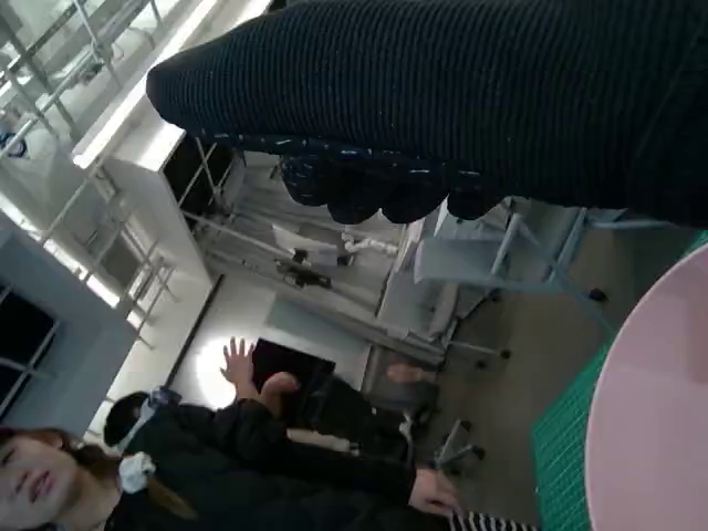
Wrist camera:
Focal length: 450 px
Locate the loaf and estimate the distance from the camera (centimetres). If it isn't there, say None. None
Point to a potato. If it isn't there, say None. None
